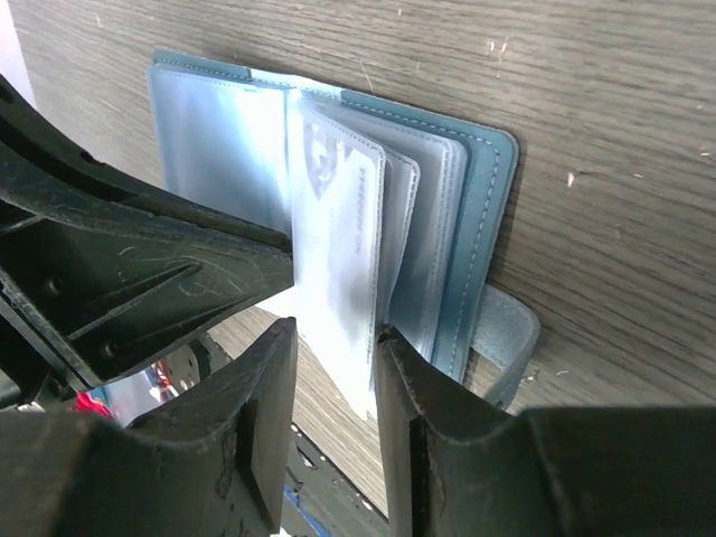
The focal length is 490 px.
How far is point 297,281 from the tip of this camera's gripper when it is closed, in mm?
36

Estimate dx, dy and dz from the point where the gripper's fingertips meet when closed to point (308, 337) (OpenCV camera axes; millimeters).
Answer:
(-12, 7, 39)

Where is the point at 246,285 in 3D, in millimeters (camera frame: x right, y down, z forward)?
(-41, 6, 175)

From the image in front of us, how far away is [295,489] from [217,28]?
0.801 ft

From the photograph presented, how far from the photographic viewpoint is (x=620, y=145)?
0.319 feet

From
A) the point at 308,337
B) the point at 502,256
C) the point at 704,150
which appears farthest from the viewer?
the point at 308,337

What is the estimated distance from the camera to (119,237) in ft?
0.501

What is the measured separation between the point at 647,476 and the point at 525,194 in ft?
0.301

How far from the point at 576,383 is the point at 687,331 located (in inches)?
1.19

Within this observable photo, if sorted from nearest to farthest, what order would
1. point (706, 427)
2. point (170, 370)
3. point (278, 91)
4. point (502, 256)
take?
point (706, 427) < point (502, 256) < point (278, 91) < point (170, 370)

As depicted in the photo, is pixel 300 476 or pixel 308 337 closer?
pixel 308 337

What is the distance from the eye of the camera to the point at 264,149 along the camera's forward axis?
6.92 inches

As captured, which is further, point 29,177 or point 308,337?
point 308,337

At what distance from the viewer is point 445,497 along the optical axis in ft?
0.184

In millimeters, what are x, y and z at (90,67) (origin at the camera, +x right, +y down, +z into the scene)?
(-174, -131, 308)

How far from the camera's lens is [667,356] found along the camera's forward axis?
104mm

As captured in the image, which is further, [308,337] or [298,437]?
[298,437]

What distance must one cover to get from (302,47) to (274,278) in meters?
0.078

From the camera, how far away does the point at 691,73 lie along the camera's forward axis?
85 millimetres

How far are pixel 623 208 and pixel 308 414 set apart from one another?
181 millimetres

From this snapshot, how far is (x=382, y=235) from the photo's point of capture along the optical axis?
5.37 inches

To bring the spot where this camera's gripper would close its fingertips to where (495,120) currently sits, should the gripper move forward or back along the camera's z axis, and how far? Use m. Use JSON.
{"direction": "back", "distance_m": 0.034}

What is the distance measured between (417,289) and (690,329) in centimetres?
6.7

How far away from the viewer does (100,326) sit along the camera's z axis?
162mm

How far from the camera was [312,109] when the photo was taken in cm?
14.7

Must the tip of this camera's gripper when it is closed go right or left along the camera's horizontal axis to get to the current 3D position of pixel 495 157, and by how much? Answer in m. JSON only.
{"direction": "right", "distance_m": 0.040}

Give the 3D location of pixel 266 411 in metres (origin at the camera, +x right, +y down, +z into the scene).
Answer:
(-0.017, 0.026, 0.088)
